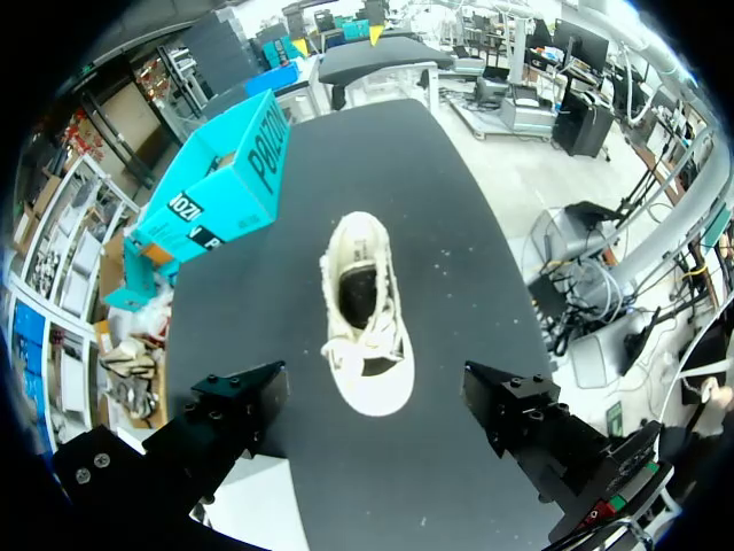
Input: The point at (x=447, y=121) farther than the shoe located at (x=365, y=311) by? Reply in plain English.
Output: Something like 138.5 centimeters.
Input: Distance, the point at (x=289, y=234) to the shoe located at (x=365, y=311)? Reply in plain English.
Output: Close to 23.7 centimeters.
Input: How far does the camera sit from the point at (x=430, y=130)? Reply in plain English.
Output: It's roughly 48.1 centimeters from the lens.
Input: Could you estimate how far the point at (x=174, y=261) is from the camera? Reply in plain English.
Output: I'd say 126.6 centimeters.
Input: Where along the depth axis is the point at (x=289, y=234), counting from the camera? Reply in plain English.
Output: 41.0 centimeters or so.
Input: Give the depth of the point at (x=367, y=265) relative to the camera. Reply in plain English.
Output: Depth: 26.6 centimeters.
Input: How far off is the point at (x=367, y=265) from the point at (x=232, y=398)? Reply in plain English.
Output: Close to 21.5 centimeters.
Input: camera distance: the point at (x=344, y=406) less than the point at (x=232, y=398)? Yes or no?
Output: No.
